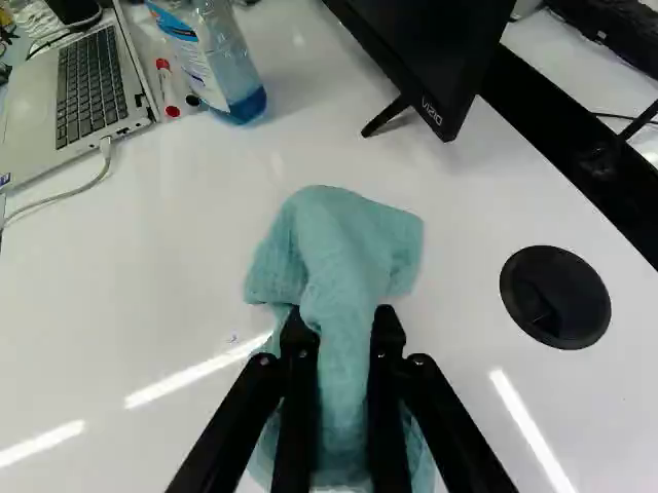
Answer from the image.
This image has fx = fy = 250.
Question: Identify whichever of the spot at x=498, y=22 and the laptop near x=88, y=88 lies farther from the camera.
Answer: The laptop near x=88, y=88, by depth.

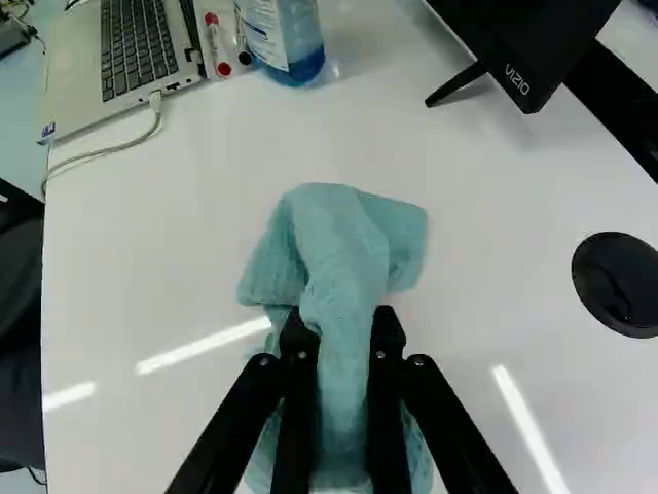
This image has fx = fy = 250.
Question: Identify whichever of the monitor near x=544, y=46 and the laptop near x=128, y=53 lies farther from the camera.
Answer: The laptop, by depth.

